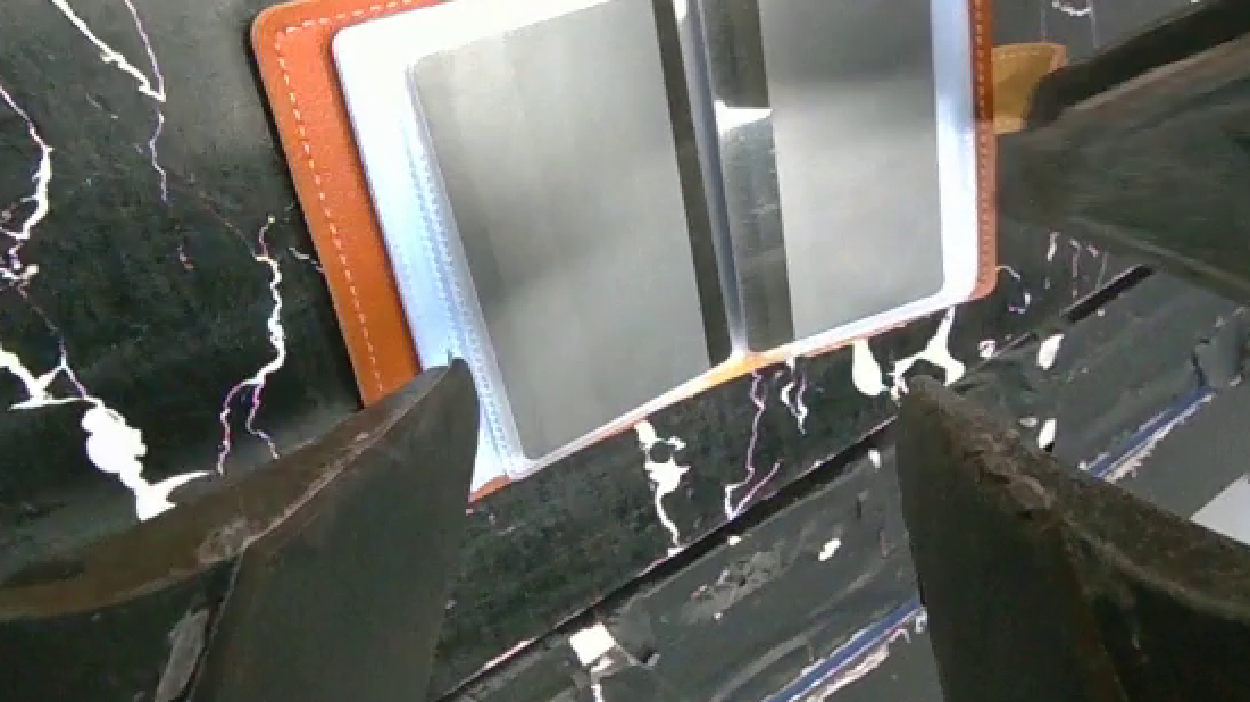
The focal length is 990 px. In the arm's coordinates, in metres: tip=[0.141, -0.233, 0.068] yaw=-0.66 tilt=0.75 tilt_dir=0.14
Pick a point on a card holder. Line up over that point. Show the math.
Card holder: pixel (642, 132)
Spot straight below the gripper: (533, 283)
Gap right in the picture ≈ 0.025 m
Gap up in the picture ≈ 0.027 m
Picture right, in the arm's axes = (cos(yaw), sin(yaw)) = (cos(-0.66), sin(-0.66)) = (0.790, -0.613)
Picture up, in the arm's axes = (-sin(yaw), cos(yaw)) = (0.613, 0.790)
Move = gap right × picture right + gap up × picture up = 0.025 × (0.790, -0.613) + 0.027 × (0.613, 0.790) = (0.036, 0.006) m
New position = tip + move = (0.141, -0.233) + (0.036, 0.006) = (0.177, -0.227) m
Distance to move = √(0.036² + 0.006²) = 0.036 m
Lined up before the move (within 0.02 m)? 0.036 ≥ 0.02, so no
